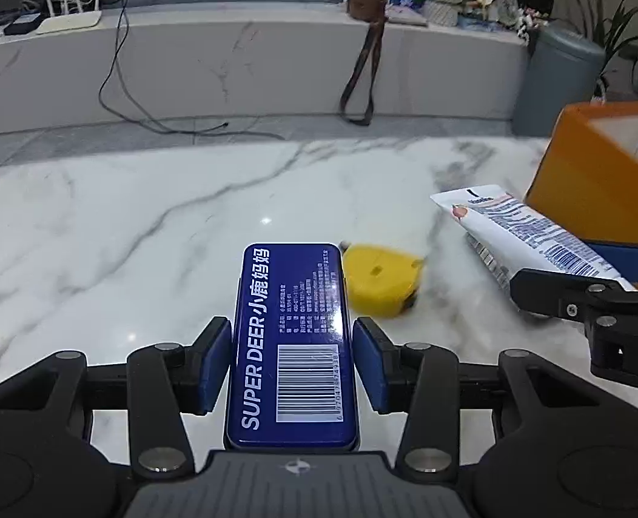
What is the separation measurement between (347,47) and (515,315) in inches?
43.87

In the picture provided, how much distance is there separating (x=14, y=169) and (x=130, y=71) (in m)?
0.894

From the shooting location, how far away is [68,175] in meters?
0.358

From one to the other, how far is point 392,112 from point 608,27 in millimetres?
1066

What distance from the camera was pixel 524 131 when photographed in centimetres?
137.1

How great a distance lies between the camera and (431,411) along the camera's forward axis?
0.260ft

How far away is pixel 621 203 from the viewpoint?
0.262 m

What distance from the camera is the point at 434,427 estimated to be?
0.074 meters

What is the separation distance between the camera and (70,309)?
0.842ft

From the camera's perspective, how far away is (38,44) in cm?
97.1

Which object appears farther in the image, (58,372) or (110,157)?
(110,157)

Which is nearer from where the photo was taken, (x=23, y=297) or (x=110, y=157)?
(x=23, y=297)

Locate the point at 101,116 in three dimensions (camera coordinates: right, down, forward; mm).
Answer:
(-637, -410, 1173)

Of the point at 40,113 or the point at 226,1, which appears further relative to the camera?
the point at 226,1

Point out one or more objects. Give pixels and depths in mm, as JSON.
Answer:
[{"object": "blue Super Deer tin", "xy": [291, 331], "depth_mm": 142}, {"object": "bench", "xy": [51, 239], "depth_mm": 298}, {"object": "yellow tape measure", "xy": [383, 278], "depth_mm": 280}]

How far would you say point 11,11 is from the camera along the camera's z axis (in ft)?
3.451

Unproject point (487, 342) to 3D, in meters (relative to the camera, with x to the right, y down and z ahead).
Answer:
(0.109, 0.055, 0.275)

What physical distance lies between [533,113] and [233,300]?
137.5 cm
